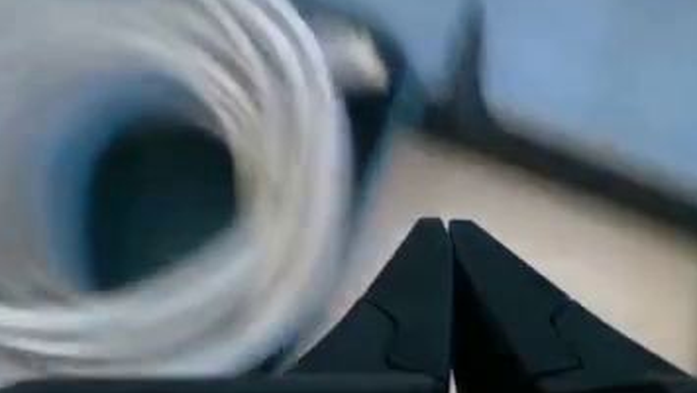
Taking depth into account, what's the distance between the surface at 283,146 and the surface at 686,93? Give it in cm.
24.9 cm

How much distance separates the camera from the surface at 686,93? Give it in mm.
332 mm

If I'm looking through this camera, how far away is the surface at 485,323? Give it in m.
0.075 m

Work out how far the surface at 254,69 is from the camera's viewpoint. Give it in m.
0.193 m

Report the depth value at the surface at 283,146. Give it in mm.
196 mm

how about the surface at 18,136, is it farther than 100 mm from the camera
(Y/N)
Y

